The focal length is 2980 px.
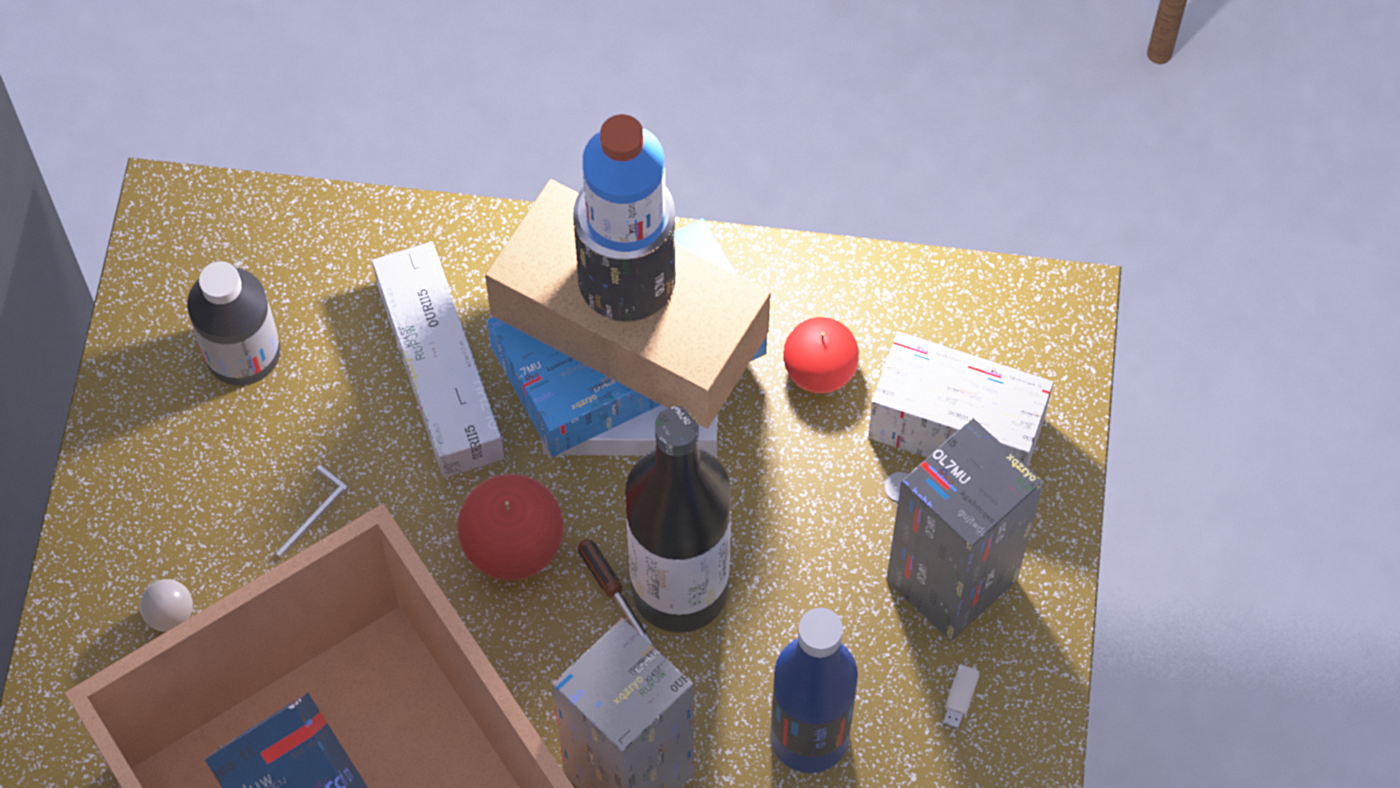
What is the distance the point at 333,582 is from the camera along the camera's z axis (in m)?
2.181

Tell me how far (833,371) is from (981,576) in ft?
0.742

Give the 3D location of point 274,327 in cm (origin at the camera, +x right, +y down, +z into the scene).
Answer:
(-33.6, -5.3, 235.6)

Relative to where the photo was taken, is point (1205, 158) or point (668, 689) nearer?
point (668, 689)

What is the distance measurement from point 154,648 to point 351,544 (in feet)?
0.517

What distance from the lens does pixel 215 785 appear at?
7.327 ft

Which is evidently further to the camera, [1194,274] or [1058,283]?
[1194,274]

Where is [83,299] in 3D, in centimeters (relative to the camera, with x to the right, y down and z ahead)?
(-56.2, -8.6, 271.6)

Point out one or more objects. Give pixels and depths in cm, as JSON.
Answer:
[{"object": "bottle", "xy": [813, 695], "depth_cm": 210.0}]

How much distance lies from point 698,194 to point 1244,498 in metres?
0.658

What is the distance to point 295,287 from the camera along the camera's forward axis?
2.413 meters

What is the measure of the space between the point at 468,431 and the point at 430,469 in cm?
5.5

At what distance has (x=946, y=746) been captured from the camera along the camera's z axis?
224.9 cm

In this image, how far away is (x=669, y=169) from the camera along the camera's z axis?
3.191 metres

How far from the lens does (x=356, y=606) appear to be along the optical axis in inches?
88.32

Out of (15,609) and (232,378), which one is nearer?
(232,378)

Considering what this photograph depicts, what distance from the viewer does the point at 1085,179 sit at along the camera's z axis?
318.6cm

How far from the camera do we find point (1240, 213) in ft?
10.394
